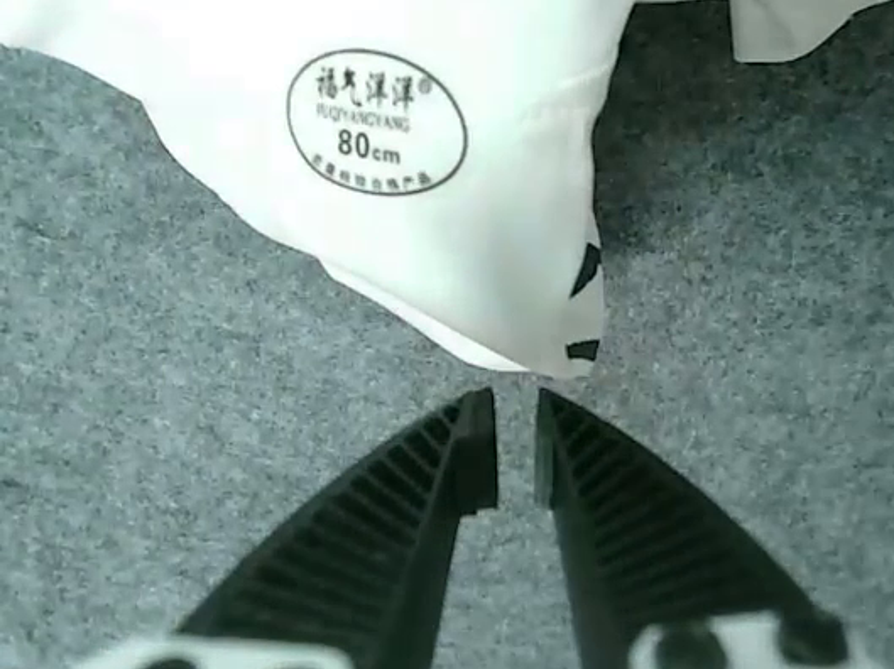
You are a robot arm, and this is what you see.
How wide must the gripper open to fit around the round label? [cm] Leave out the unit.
2.1
